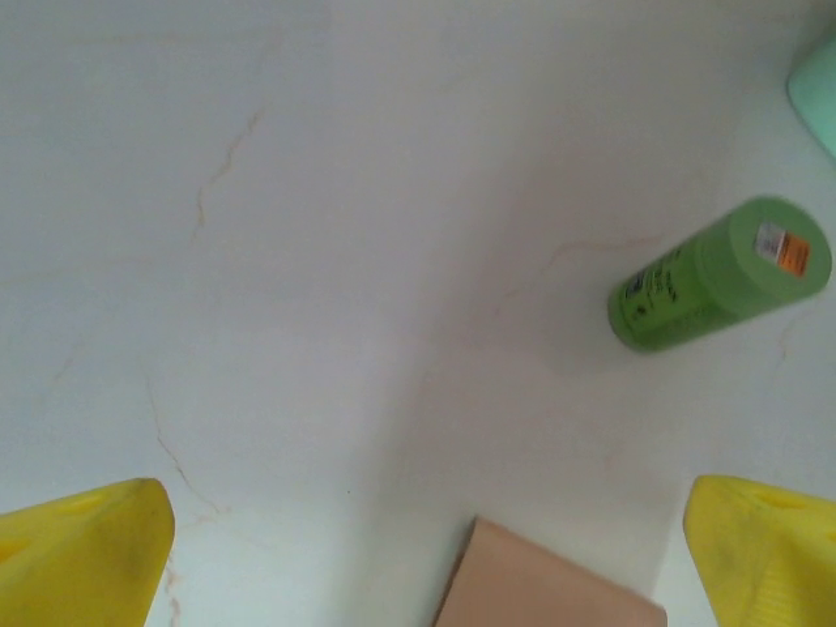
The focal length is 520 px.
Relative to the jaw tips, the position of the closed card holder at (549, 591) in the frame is lower.
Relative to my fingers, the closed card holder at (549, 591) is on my right.
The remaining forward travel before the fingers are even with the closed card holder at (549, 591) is 9.3 centimetres.
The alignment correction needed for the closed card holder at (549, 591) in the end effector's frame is 6.0 centimetres right and 15.3 centimetres down.
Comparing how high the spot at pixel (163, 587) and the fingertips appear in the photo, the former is lower.
